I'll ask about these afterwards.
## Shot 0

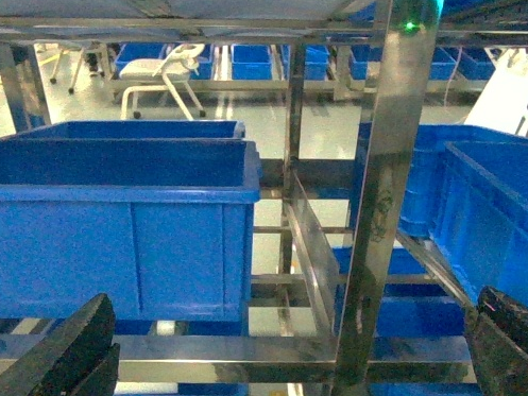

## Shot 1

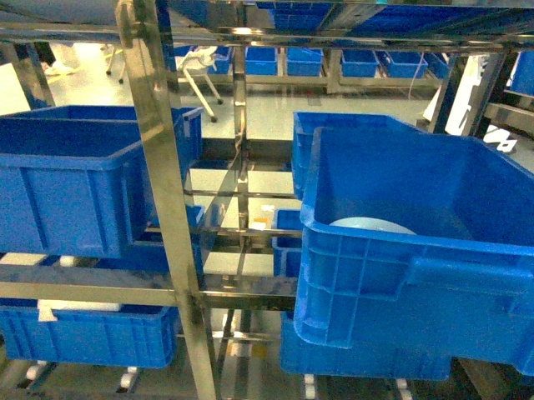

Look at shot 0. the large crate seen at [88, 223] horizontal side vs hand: left
